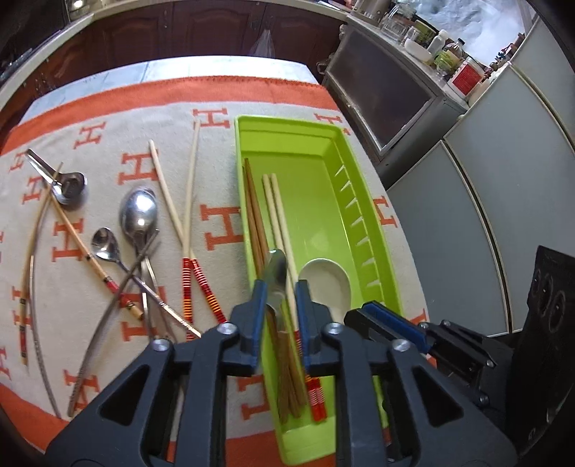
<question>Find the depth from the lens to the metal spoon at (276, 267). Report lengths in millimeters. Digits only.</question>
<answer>153</answer>
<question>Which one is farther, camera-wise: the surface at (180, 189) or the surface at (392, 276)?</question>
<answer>surface at (180, 189)</answer>
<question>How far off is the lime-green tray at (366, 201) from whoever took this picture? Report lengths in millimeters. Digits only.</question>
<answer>193</answer>
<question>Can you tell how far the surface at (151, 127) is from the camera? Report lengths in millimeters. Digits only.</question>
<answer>217</answer>
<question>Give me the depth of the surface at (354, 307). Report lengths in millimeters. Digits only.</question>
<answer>189</answer>
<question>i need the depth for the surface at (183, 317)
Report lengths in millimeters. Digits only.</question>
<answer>150</answer>
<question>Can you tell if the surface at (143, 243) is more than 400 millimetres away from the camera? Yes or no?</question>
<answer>no</answer>
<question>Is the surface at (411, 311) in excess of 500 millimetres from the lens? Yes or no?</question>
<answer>no</answer>
